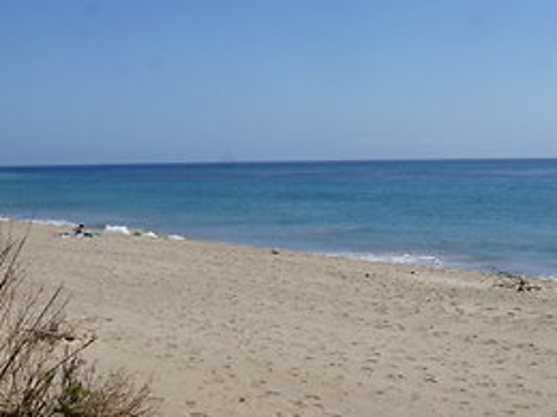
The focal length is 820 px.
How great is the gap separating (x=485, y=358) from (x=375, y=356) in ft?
4.44

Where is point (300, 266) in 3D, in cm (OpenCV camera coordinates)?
(54, 135, 1899)

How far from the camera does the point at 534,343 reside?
10.7 metres

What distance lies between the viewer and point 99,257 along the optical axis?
1963 centimetres

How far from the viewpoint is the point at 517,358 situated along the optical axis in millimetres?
9923

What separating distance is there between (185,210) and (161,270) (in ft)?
91.0

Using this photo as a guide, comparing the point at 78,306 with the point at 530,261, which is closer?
the point at 78,306

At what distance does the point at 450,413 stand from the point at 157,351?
3.79 m

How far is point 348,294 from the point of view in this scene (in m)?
14.8

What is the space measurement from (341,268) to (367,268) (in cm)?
65

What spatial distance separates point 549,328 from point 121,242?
48.1ft

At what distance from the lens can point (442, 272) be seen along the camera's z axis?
715 inches

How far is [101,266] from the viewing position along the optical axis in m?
18.0

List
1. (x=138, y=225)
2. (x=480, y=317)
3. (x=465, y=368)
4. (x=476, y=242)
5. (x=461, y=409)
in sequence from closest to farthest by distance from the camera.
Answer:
(x=461, y=409)
(x=465, y=368)
(x=480, y=317)
(x=476, y=242)
(x=138, y=225)

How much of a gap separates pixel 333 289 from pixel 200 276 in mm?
2984

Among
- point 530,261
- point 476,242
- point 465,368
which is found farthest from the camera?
point 476,242

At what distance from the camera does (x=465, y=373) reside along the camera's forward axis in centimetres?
921

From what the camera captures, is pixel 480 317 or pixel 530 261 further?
pixel 530 261

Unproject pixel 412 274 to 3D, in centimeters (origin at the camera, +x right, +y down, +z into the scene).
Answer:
(293, 146, 1769)

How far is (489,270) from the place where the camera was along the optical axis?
64.7ft

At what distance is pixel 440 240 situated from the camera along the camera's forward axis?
90.5 ft

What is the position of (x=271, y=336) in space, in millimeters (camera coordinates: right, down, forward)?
(-91, 1725, 10952)

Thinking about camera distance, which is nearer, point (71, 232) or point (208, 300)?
point (208, 300)
